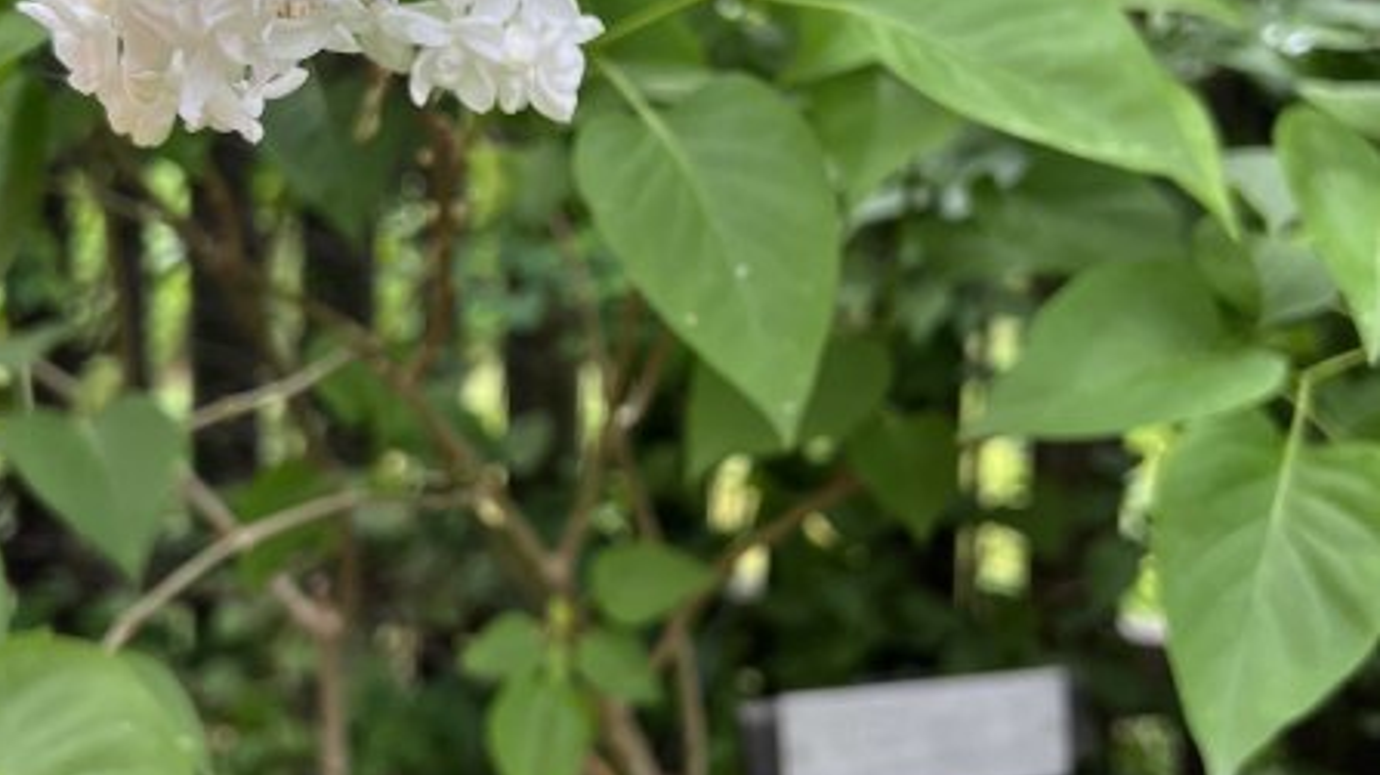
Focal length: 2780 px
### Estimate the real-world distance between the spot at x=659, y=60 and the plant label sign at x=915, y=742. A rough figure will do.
Somewhere around 448 mm.

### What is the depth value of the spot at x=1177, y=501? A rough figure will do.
The depth is 934 mm.

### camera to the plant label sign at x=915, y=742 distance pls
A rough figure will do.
It's 1332 mm away.

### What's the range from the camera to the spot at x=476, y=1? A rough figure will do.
It's roughly 829 mm from the lens.

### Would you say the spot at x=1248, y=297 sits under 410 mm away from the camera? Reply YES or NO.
NO

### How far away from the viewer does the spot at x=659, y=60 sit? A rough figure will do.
It's roughly 1027 mm from the lens.

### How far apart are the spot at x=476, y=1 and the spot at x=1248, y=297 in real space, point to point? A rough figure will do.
About 341 mm, straight-line.

